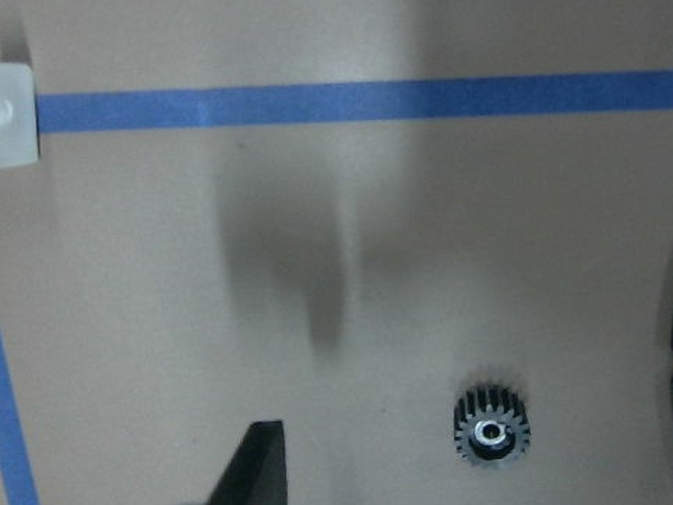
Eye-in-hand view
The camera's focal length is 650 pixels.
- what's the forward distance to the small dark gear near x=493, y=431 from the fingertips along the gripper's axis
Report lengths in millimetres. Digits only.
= 27
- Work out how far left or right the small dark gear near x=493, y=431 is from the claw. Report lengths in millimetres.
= 7 to the right
